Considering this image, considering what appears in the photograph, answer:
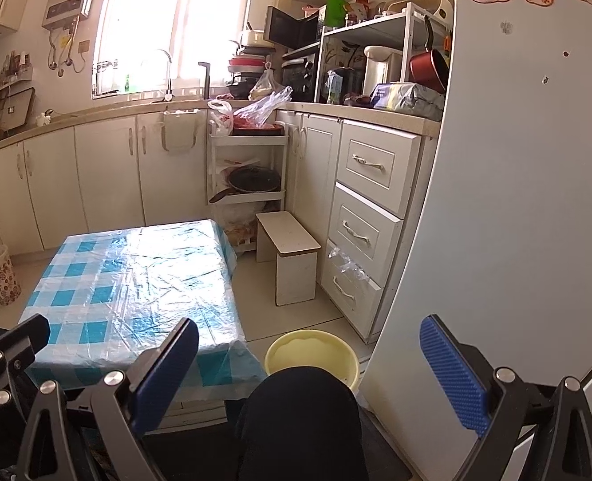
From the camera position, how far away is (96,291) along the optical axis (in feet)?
1.523

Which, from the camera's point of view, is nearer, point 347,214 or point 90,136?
point 347,214

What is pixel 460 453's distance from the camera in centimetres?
34.9

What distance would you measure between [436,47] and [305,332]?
1.105 metres

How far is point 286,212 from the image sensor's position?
1.319 m

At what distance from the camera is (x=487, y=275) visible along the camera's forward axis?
0.328 m

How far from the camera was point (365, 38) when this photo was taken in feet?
3.463

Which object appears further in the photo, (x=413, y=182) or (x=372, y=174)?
(x=372, y=174)

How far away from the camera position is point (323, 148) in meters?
0.976

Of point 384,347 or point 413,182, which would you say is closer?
point 384,347

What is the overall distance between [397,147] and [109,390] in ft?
2.305

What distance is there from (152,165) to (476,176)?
1378 millimetres

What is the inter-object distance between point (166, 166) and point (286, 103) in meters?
0.680

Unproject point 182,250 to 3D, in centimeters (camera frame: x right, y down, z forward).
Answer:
(-28.3, 2.5, 63.8)

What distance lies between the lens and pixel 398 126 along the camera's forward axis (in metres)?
0.606

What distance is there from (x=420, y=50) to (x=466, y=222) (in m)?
0.846

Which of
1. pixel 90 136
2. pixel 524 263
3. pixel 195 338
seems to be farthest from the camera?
pixel 90 136

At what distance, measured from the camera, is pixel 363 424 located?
0.647 meters

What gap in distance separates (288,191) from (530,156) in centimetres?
116.4

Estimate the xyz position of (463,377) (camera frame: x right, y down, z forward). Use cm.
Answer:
(5.4, 4.4, 6.8)

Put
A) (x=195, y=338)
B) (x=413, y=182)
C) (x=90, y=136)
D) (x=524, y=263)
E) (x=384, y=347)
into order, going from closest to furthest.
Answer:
(x=195, y=338) → (x=524, y=263) → (x=384, y=347) → (x=413, y=182) → (x=90, y=136)

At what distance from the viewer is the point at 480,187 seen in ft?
1.055

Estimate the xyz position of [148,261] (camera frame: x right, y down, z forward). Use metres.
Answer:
(-0.352, 0.048, 0.584)
